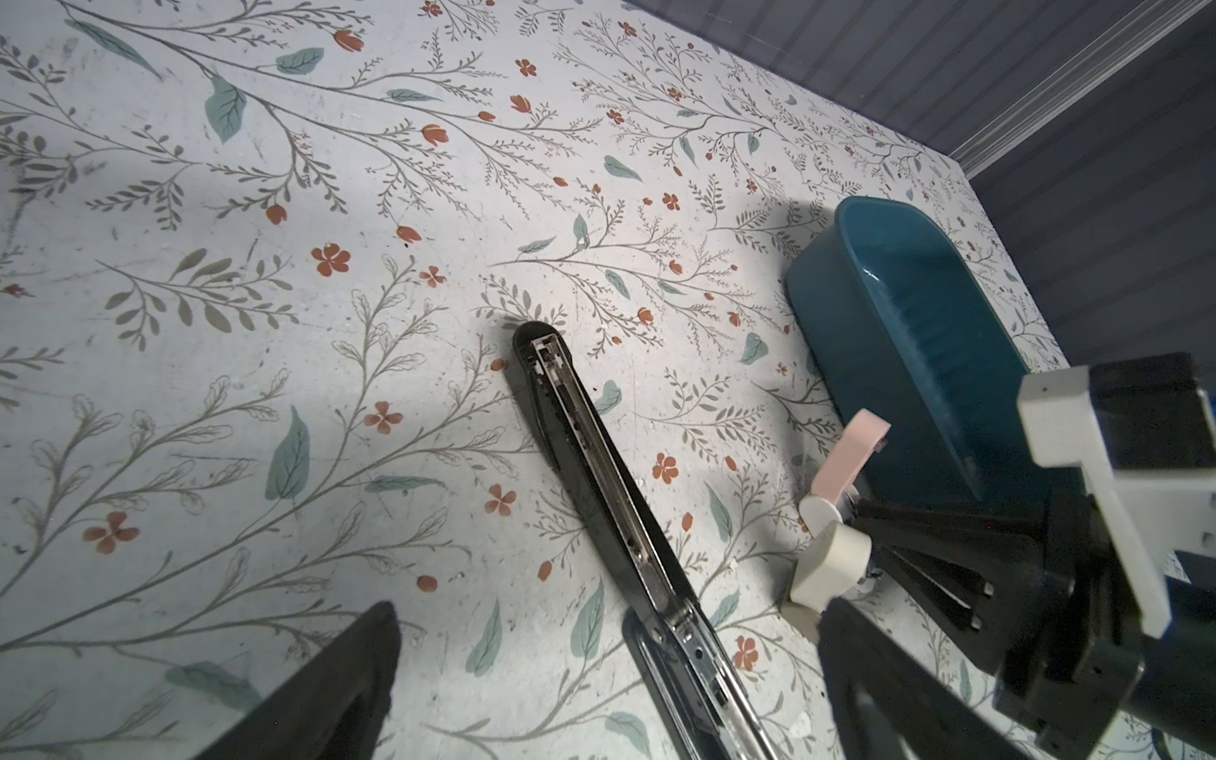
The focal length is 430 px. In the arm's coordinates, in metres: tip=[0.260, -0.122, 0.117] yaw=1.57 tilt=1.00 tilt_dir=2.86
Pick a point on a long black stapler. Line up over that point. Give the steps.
Long black stapler: pixel (589, 461)
Where the gripper would land: (504, 623)
Error right in the picture ≈ 0.027 m
Error up in the picture ≈ 0.061 m
Picture right, in the arm's axes = (cos(yaw), sin(yaw)) = (cos(1.57), sin(1.57)) = (0.001, 1.000)
Picture up, in the arm's axes = (-sin(yaw), cos(yaw)) = (-1.000, 0.001)
Move = error right × picture right + error up × picture up = 0.027 × (0.001, 1.000) + 0.061 × (-1.000, 0.001) = (-0.061, 0.027) m
Goal = tip + move = (0.260, -0.122) + (-0.061, 0.027) = (0.199, -0.095) m
Length of the move = √((-0.061)² + 0.027²) = 0.067 m
Already lined up (within 0.02 m)? 0.067 ≥ 0.02, so no
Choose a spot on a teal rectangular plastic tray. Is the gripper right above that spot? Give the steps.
Teal rectangular plastic tray: pixel (855, 342)
Where the gripper would land: (504, 623)
Error right in the picture ≈ 0.219 m
Error up in the picture ≈ 0.158 m
Picture right, in the arm's axes = (cos(yaw), sin(yaw)) = (cos(1.57), sin(1.57)) = (0.001, 1.000)
Picture up, in the arm's axes = (-sin(yaw), cos(yaw)) = (-1.000, 0.001)
Move = error right × picture right + error up × picture up = 0.219 × (0.001, 1.000) + 0.158 × (-1.000, 0.001) = (-0.158, 0.219) m
Goal = tip + move = (0.260, -0.122) + (-0.158, 0.219) = (0.102, 0.097) m
Length of the move = √((-0.158)² + 0.219²) = 0.270 m
Lined up (within 0.02 m)? 0.270 ≥ 0.02, so no
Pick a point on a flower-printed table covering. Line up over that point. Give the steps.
Flower-printed table covering: pixel (263, 197)
Where the gripper would land: (504, 623)
Error right in the picture ≈ -0.133 m
Error up in the picture ≈ 0.170 m
Picture right, in the arm's axes = (cos(yaw), sin(yaw)) = (cos(1.57), sin(1.57)) = (0.001, 1.000)
Picture up, in the arm's axes = (-sin(yaw), cos(yaw)) = (-1.000, 0.001)
Move = error right × picture right + error up × picture up = -0.133 × (0.001, 1.000) + 0.170 × (-1.000, 0.001) = (-0.170, -0.133) m
Goal = tip + move = (0.260, -0.122) + (-0.170, -0.133) = (0.090, -0.255) m
Length of the move = √((-0.170)² + (-0.133)²) = 0.216 m
Already lined up (within 0.02 m)? 0.216 ≥ 0.02, so no
